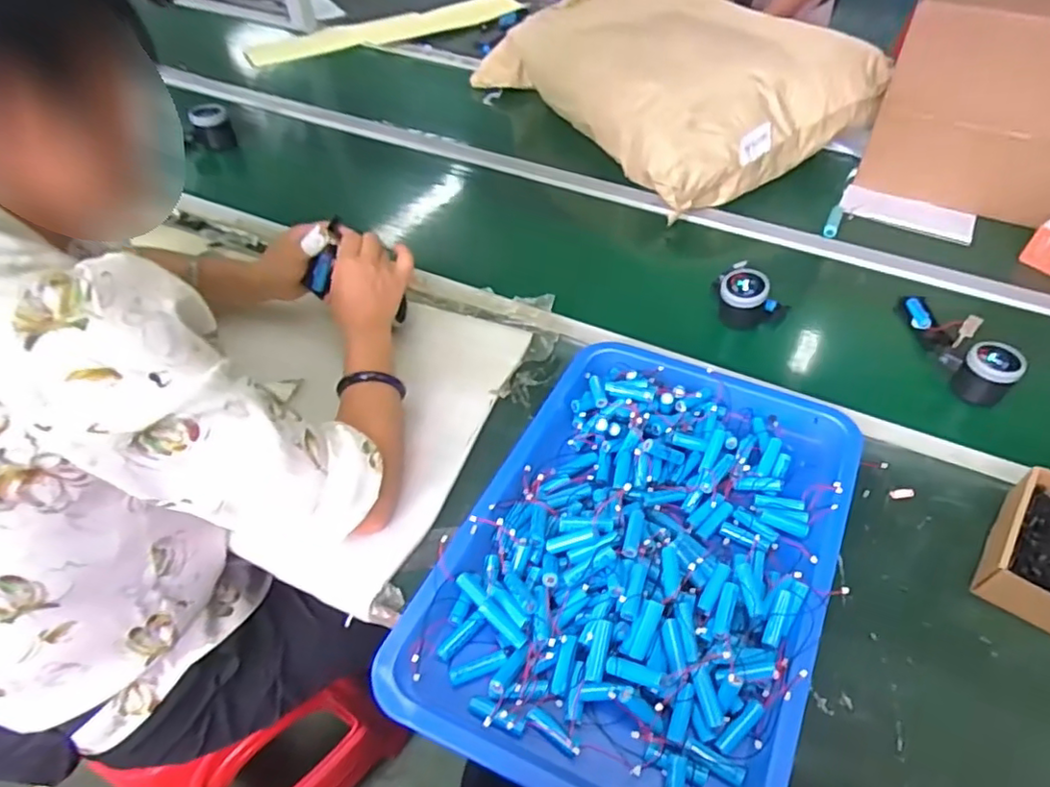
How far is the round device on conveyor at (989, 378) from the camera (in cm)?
70.5
